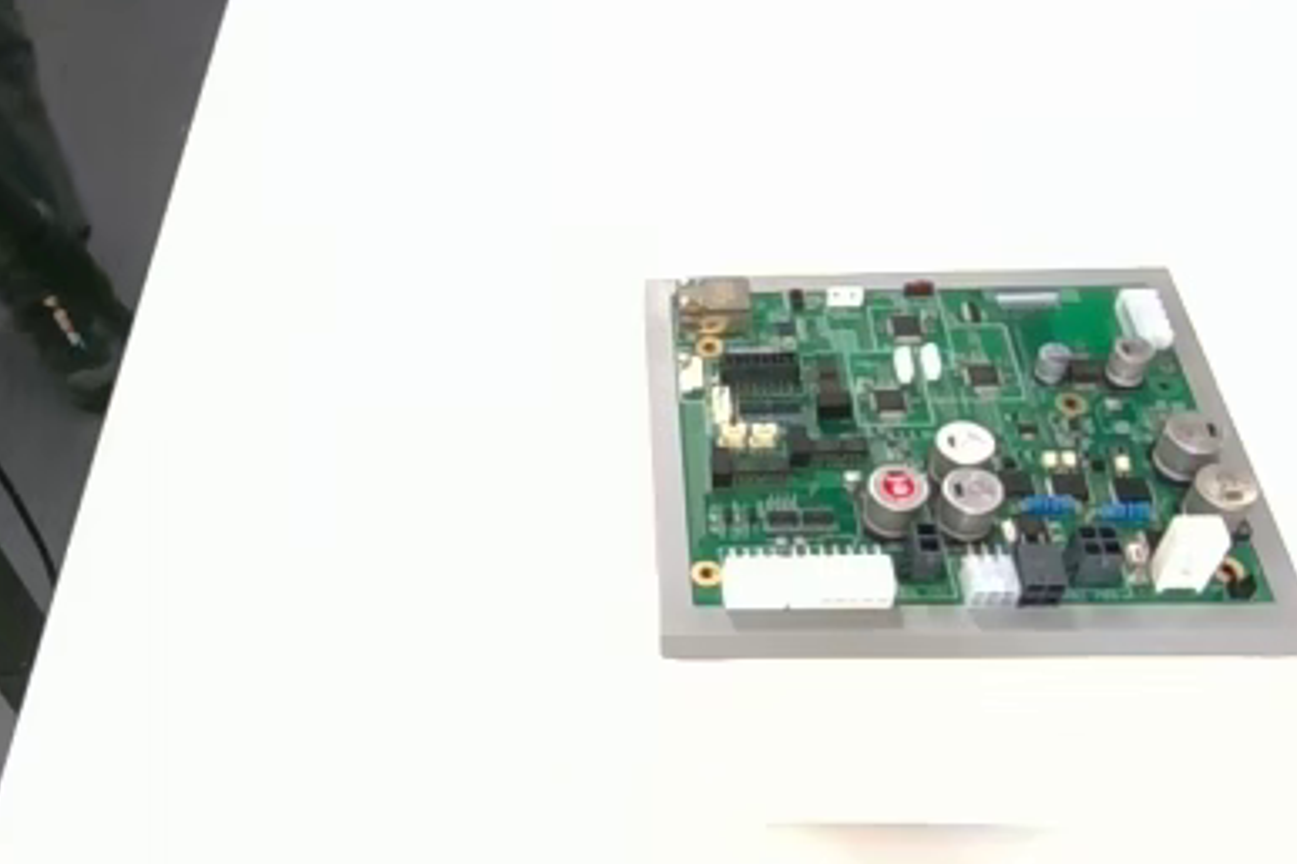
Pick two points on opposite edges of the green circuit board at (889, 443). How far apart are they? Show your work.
Real span ≈ 16.0 cm
Endpoints: (682, 442), (1159, 445)
Apparent span = √((1159 - 682)² + (445 - 442)²) = 477 px
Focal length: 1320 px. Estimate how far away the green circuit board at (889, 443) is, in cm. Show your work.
Depth = focal length · real span / apparent span = 1320 · 16.0 / 477 = 44.3 cm
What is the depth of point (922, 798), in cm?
53.6
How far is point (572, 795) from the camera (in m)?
0.547
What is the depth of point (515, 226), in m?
0.759
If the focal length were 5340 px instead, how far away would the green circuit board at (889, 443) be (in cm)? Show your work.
Depth = focal length · real span / apparent span = 5340 · 16.0 / 477 = 179.1 cm
